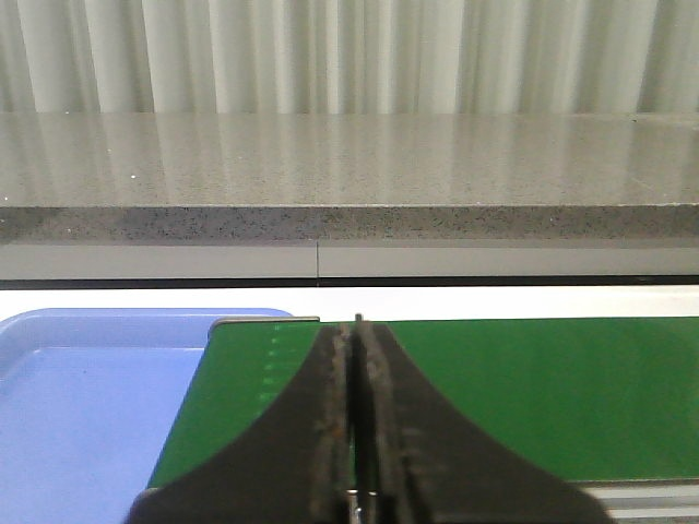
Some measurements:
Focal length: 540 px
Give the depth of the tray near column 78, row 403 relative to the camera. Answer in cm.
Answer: 40.5
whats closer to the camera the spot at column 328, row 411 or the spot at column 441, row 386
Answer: spot at column 328, row 411
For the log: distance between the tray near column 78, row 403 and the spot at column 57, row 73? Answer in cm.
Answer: 85.5
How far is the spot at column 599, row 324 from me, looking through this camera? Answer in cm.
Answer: 37.4
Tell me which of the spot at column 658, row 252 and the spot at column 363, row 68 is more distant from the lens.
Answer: spot at column 363, row 68
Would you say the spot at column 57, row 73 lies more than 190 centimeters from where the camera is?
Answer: No
